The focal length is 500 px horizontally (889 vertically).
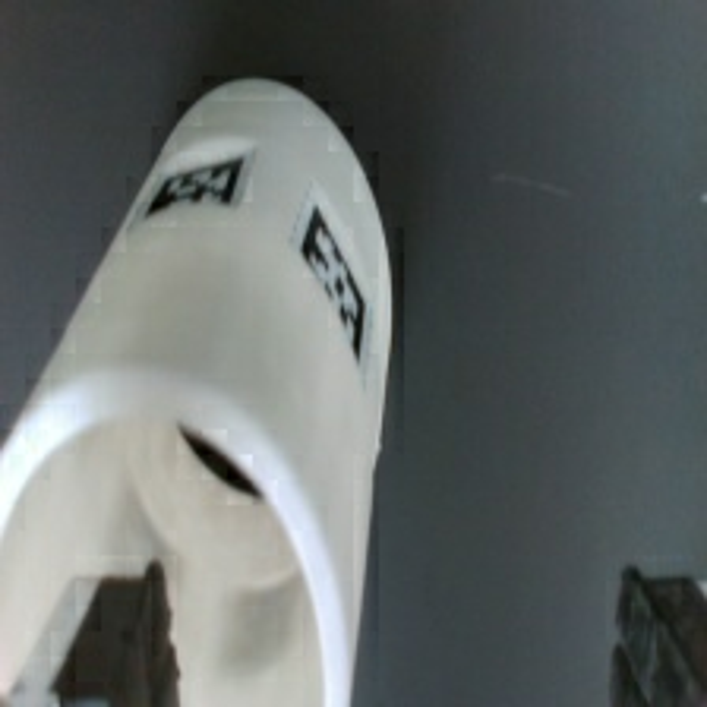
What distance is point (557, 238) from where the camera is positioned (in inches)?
6.65

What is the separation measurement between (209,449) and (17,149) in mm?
82

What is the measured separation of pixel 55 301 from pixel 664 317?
21.1 centimetres

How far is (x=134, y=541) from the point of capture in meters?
0.136

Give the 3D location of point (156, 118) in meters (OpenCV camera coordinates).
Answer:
(-0.065, -0.041, 0.160)

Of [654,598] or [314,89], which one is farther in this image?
[314,89]

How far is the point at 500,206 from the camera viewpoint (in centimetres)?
16.7

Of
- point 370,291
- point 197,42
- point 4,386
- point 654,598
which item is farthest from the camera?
point 4,386

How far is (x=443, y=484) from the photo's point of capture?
187mm

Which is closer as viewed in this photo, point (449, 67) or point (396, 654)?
point (449, 67)

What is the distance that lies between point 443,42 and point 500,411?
7.5 cm

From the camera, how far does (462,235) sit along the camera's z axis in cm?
16.8

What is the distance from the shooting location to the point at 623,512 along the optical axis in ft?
0.622

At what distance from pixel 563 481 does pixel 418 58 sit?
0.102 meters

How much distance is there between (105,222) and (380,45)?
9.6 cm

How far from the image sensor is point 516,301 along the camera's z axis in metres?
0.173

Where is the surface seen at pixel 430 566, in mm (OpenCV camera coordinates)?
(28, 48, 193)

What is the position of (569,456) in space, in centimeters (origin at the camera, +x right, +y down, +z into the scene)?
(7.8, 2.2, 18.5)

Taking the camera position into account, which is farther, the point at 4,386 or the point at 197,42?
the point at 4,386

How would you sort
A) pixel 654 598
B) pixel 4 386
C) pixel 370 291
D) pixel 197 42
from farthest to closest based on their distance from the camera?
pixel 4 386 → pixel 197 42 → pixel 370 291 → pixel 654 598

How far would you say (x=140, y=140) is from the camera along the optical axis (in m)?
0.161

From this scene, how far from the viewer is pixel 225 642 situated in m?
0.136

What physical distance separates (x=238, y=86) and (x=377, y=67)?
4.3cm
